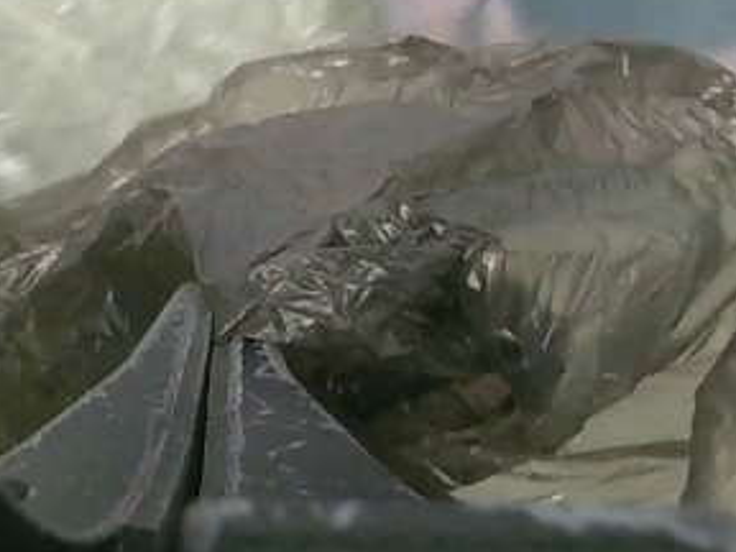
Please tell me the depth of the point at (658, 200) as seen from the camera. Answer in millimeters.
Maybe 174 millimeters.

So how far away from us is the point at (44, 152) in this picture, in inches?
Roughly 19.8 inches from the viewpoint.

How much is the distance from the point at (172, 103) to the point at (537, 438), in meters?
Best guess: 0.395 meters.

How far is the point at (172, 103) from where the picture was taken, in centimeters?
Estimated at 51.8 centimeters.

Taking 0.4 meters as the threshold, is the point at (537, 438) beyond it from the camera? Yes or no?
no

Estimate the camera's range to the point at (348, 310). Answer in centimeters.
Maybe 13.8 centimeters.

